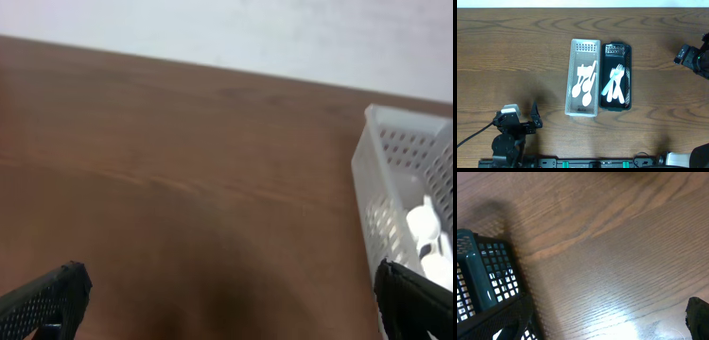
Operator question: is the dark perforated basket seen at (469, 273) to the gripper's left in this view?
Yes.
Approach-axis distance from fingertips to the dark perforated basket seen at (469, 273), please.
195mm.
